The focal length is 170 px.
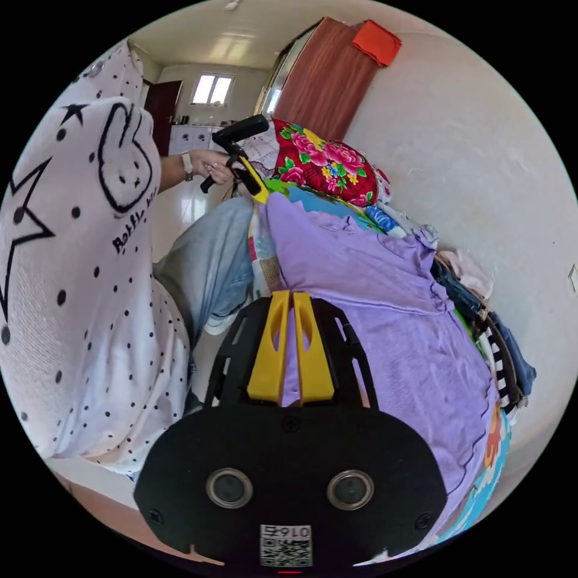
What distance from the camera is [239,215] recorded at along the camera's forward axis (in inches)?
17.80

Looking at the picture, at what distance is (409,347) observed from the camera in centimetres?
25.6

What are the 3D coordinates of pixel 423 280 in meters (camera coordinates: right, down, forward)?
(0.457, -0.047, 0.462)

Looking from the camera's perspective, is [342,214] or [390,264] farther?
[342,214]

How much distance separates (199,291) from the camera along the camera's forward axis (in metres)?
0.40

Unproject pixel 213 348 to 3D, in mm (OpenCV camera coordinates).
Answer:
(-393, 286, 830)

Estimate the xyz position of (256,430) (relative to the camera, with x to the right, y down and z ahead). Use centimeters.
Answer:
(-1.0, 4.2, 4.3)

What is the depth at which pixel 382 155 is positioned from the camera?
3.322 ft

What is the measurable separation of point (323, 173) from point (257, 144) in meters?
0.37

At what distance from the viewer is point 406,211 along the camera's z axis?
98.7cm

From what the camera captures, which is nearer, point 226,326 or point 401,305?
point 401,305

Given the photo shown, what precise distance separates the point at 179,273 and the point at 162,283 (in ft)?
0.16

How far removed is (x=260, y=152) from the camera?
610mm

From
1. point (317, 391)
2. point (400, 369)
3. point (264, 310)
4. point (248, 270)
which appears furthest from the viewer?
point (248, 270)

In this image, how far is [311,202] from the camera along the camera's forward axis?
64.8cm

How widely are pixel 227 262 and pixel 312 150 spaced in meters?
0.87

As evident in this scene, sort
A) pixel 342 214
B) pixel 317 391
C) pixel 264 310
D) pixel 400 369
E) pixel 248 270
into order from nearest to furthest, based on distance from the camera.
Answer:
1. pixel 317 391
2. pixel 264 310
3. pixel 400 369
4. pixel 248 270
5. pixel 342 214

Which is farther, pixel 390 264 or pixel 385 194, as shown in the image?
pixel 385 194

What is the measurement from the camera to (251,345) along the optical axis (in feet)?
0.26

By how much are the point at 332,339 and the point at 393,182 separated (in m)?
1.53

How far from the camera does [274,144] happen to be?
65.3cm

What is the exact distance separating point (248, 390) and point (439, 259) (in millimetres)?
892

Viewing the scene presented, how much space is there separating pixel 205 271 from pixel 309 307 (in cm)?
38.4
